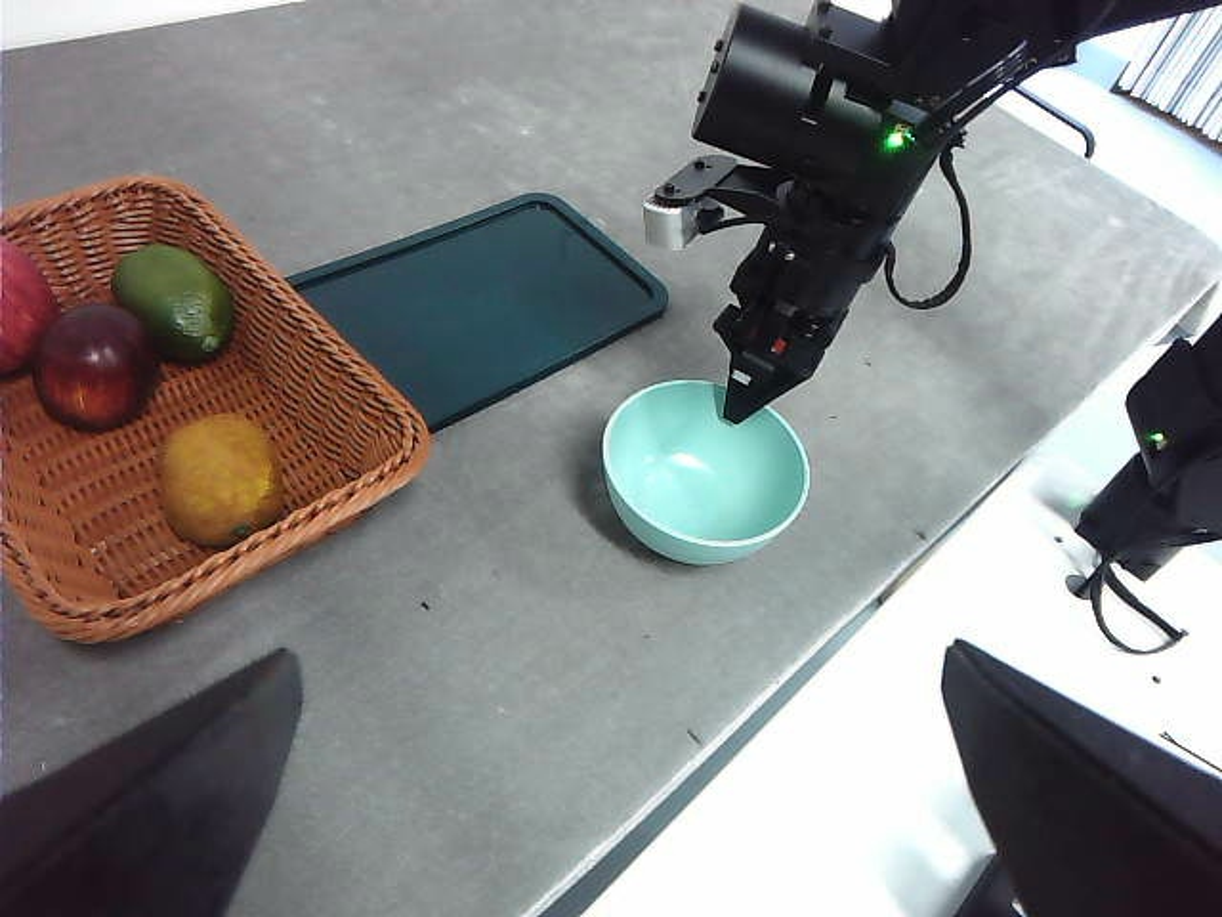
The estimated distance from the green fruit at (163,285) to the apple at (96,363) is 7 cm.
Edge to edge, the bowl at (707,488) spans 12 cm.
The green fruit measures 5 cm across.
The camera sees the bowl at (707,488) at a depth of 54 cm.
Tip to tip, the green fruit measures about 7 cm.
